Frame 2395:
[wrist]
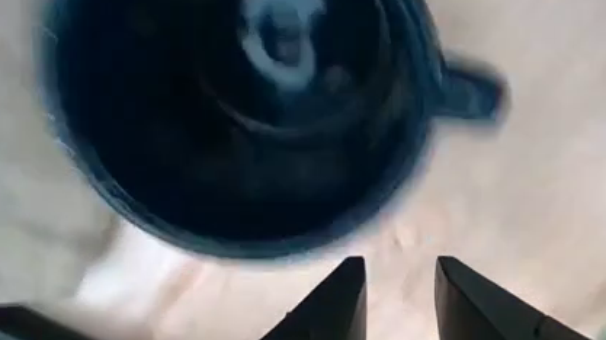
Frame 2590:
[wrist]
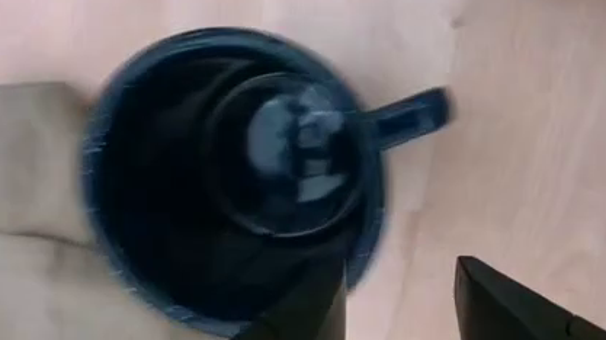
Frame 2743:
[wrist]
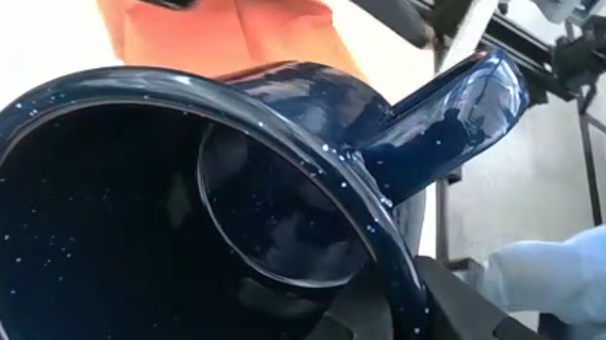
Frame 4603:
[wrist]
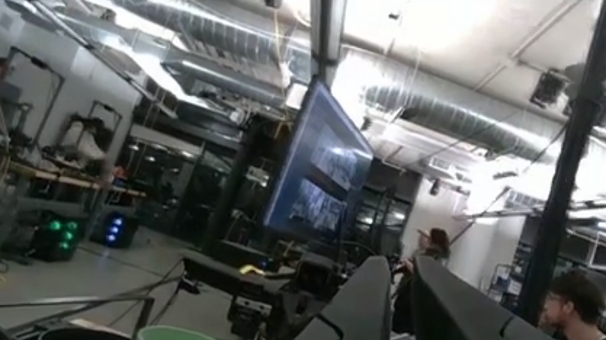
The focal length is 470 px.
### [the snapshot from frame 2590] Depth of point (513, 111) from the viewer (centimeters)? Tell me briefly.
It's 21.5 centimeters away.

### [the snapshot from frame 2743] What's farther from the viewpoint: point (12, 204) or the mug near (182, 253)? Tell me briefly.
It's the mug near (182, 253).

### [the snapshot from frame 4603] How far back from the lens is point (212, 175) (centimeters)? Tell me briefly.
586.7 centimeters.

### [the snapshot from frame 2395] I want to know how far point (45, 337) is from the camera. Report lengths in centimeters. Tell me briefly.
It's about 26.8 centimeters away.

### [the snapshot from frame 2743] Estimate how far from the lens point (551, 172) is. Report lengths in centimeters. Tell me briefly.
Around 200.9 centimeters.

